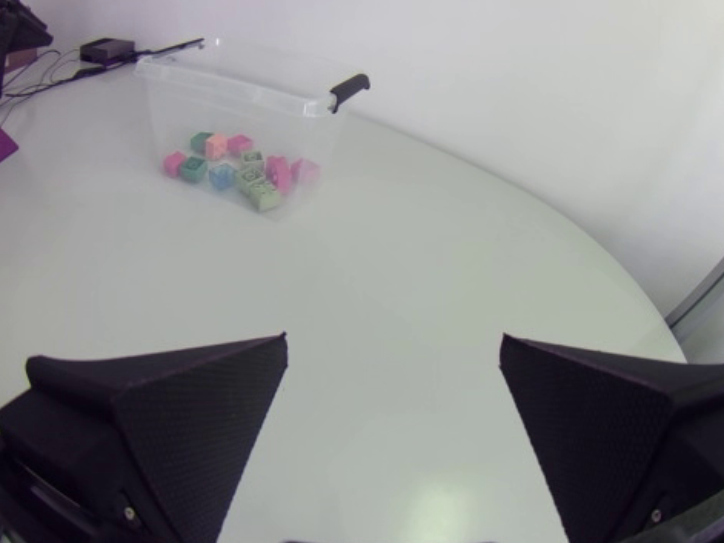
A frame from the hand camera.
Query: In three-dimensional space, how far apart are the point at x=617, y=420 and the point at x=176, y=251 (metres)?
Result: about 0.42 m
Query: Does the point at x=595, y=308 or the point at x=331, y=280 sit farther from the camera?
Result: the point at x=595, y=308
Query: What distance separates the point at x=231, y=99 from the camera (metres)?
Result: about 0.31 m
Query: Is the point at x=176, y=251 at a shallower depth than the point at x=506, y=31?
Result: yes
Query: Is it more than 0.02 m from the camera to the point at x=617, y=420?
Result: yes
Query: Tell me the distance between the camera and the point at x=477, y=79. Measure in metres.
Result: about 0.60 m
